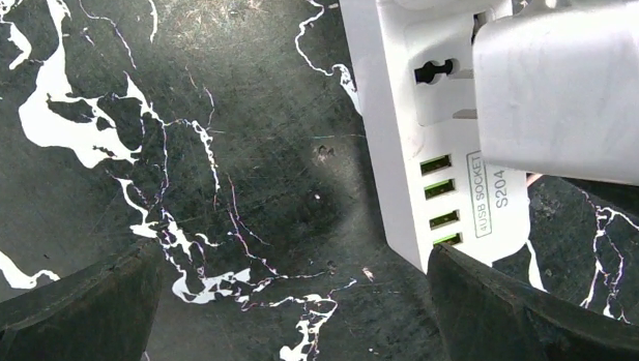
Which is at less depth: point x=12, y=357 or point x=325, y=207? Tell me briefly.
That's point x=12, y=357.
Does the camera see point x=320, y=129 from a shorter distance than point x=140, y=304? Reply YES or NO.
NO.
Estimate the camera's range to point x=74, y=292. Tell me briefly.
Roughly 93 millimetres from the viewpoint.
